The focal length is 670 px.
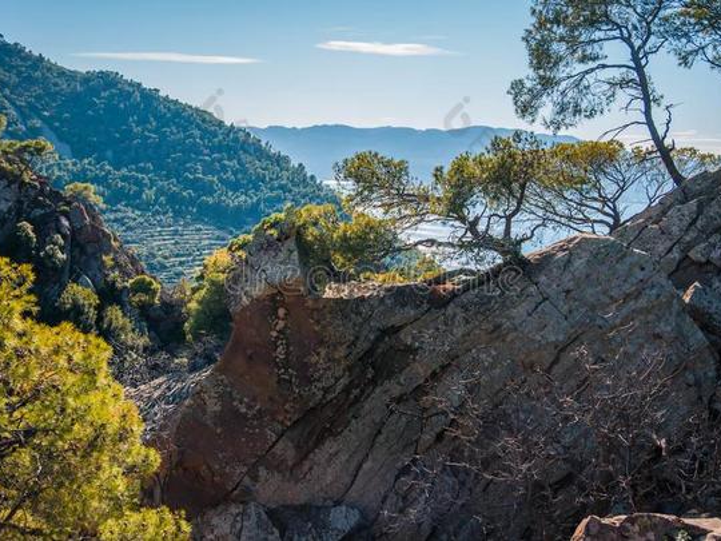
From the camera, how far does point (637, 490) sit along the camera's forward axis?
10.9 metres

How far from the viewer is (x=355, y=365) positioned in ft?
42.1

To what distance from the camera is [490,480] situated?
40.6 ft

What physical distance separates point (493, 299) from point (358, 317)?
2.72m

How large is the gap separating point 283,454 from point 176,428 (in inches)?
85.0

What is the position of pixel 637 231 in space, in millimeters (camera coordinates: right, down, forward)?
(6806, -951, 16197)

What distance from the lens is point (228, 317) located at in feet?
110

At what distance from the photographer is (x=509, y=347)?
12907mm

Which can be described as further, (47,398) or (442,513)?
(442,513)

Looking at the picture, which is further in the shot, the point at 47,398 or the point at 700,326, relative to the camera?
the point at 700,326

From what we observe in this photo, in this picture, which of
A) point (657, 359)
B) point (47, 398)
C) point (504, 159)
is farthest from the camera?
point (504, 159)

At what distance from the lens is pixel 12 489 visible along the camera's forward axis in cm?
773

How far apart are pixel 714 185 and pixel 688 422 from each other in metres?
7.12

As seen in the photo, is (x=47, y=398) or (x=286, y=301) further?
(x=286, y=301)

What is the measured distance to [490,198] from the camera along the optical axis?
15.9 m

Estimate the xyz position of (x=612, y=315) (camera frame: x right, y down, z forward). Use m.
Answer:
(4.95, 0.89, 12.99)

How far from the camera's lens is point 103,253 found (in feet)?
184

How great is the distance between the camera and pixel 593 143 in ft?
64.8

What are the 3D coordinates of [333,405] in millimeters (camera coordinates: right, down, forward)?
(-524, 2590, 12796)

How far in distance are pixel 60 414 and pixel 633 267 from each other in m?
10.7

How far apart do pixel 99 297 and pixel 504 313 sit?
45.6 m

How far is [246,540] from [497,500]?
183 inches

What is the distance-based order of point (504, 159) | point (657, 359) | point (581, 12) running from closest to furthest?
point (657, 359), point (504, 159), point (581, 12)
